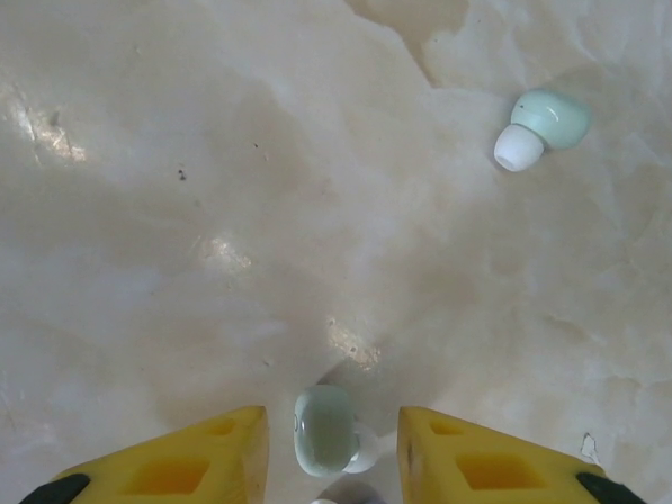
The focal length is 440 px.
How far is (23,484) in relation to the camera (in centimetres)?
9.0

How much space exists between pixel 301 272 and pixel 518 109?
7.3 centimetres

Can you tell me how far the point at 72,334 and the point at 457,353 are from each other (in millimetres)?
99

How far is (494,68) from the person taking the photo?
12.2cm

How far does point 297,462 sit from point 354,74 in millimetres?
99

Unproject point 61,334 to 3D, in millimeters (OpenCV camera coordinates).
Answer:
(-57, 17, 90)

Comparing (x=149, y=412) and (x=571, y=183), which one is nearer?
(x=149, y=412)

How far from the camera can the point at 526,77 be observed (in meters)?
0.126

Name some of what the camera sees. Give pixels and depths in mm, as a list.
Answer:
- green bud (325,429): 102 mm

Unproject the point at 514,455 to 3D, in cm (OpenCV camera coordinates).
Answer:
(2.8, 3.2, 6.9)

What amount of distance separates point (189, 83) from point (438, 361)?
0.096m

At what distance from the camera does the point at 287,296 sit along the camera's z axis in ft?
0.351

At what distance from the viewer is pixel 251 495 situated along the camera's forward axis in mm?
76

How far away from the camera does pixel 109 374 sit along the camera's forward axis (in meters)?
0.094

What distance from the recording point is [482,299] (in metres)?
0.129

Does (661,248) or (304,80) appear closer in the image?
(304,80)

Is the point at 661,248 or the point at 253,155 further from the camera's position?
the point at 661,248

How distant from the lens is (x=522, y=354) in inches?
5.43
